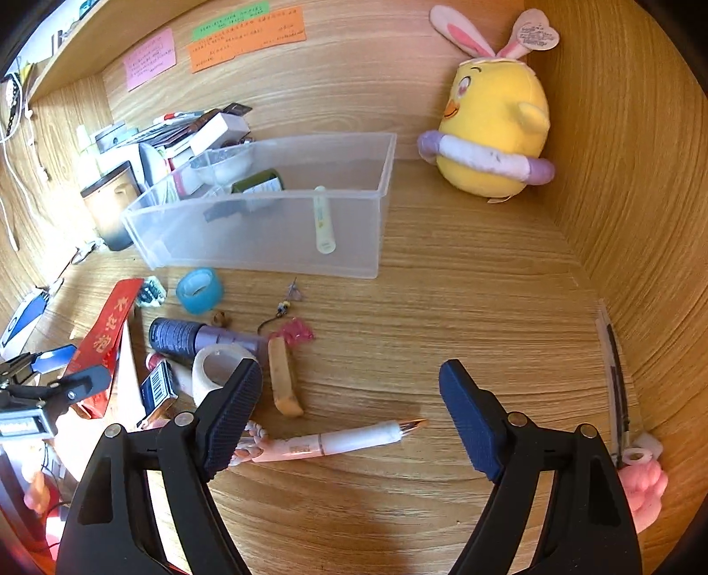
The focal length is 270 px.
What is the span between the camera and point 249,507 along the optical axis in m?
0.099

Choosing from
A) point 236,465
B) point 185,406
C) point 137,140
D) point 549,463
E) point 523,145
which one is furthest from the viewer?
point 137,140

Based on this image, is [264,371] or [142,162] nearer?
[264,371]

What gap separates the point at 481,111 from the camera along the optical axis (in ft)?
0.643

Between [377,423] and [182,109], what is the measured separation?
1.818 ft

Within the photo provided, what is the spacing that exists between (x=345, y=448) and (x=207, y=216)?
0.601 feet

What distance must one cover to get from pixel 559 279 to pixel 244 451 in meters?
0.260

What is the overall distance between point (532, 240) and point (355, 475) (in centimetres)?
25.6

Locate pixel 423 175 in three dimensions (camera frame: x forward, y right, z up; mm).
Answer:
(337, 101, 159)

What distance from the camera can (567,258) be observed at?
0.203m

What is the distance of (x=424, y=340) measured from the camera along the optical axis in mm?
164

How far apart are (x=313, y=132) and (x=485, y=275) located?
33.4 centimetres

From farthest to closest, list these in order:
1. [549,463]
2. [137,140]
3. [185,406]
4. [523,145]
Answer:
1. [137,140]
2. [523,145]
3. [185,406]
4. [549,463]

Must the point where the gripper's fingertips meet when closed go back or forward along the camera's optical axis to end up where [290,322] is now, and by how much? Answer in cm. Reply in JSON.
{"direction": "forward", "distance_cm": 5.0}

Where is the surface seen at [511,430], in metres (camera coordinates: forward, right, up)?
(0.062, 0.048, -0.040)

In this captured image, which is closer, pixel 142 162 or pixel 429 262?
pixel 429 262

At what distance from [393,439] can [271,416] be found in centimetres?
6.8

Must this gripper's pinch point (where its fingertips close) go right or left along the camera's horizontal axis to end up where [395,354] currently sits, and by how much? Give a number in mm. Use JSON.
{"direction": "right", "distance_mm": 27}

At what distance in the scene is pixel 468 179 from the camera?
0.803 ft

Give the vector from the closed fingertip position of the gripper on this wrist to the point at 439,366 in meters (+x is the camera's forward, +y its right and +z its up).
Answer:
(0.020, 0.052, -0.006)

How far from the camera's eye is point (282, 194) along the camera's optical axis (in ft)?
0.529

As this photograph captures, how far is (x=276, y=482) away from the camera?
0.360 ft

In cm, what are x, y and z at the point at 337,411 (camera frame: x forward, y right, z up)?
(13.7, -0.6, -6.3)

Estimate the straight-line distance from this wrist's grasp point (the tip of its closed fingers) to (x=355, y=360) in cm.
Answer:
3.0

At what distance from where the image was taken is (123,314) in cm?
16.5

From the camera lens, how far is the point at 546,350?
14.4 cm

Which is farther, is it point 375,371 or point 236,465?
point 375,371
